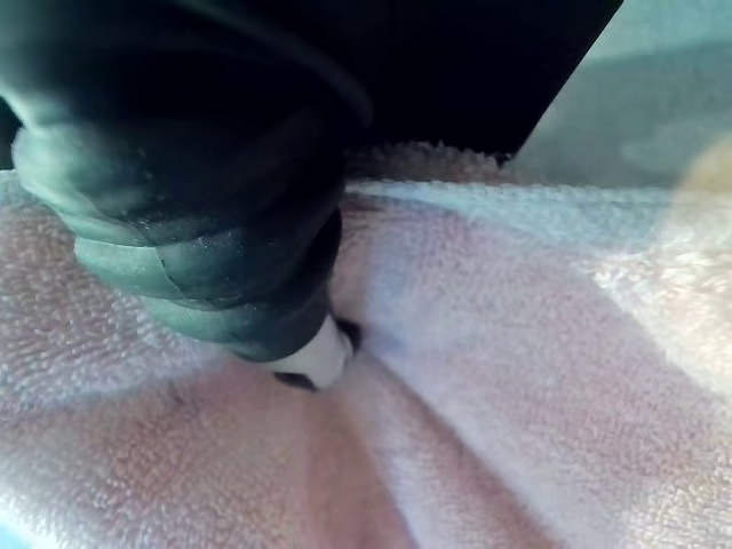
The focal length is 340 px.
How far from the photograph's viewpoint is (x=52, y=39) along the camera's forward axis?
34 mm

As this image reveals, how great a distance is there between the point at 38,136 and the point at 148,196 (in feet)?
0.058

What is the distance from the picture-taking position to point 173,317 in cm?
6.4

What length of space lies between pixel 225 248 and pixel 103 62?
30 millimetres

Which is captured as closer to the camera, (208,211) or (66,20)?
(66,20)

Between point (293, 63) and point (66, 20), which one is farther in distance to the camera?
point (293, 63)

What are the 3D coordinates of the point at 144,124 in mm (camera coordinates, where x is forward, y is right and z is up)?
(39, -24, 18)

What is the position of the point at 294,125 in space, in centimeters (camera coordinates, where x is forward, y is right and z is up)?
(6.3, -1.1, 3.0)

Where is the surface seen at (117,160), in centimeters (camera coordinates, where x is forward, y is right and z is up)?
(4.7, -3.2, 1.7)

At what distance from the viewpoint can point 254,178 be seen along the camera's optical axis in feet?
0.198

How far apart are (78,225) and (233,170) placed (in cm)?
2.9

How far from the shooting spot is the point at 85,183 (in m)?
0.052

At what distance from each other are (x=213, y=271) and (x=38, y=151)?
30mm

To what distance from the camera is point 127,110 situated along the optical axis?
3.9 centimetres

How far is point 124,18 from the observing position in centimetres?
4.0

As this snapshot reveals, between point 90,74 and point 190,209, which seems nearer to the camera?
point 90,74

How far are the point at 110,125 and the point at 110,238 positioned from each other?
2.5 centimetres

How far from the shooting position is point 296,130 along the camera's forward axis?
0.208 feet

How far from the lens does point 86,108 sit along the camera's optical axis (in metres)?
0.043

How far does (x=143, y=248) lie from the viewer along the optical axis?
0.060m
